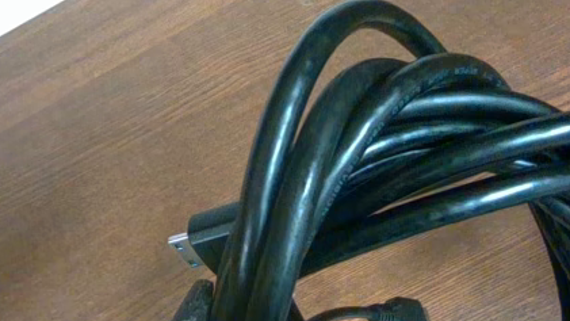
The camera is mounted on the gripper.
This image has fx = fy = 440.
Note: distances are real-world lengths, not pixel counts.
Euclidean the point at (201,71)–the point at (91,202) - 169mm
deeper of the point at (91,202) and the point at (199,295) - The point at (91,202)
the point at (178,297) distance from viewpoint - 356mm
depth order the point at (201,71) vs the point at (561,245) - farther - The point at (201,71)
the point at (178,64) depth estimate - 454mm
